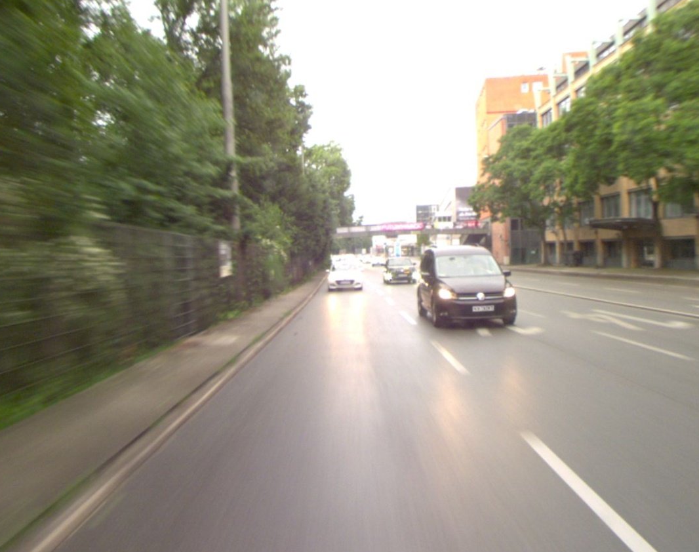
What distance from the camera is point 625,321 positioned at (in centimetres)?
1340

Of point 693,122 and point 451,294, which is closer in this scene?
point 451,294

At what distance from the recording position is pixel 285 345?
1181cm

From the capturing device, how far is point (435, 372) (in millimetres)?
8568

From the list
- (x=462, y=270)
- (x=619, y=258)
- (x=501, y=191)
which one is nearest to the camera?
(x=462, y=270)

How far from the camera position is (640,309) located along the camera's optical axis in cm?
1583

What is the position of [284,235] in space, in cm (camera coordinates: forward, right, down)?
(2766, -298, -188)

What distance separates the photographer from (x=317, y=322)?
15708 mm

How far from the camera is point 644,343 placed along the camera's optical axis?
10.3 meters

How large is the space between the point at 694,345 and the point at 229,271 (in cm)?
992

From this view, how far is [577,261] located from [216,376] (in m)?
50.4

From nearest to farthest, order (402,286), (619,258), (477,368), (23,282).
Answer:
(23,282), (477,368), (402,286), (619,258)

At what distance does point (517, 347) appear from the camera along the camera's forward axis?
10.4 meters

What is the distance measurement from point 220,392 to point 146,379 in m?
1.15

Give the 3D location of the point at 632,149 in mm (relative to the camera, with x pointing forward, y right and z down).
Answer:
(28800, 13775, -6125)

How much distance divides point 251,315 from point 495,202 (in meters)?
54.8

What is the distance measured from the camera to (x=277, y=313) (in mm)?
17035

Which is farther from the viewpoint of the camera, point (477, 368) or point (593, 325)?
point (593, 325)

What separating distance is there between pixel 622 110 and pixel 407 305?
16527 mm

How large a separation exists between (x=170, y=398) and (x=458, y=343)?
6028 mm

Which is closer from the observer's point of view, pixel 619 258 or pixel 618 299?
pixel 618 299

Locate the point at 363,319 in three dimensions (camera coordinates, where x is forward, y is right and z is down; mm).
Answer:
(16071, 392, 1170)

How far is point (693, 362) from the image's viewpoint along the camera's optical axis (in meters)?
8.47
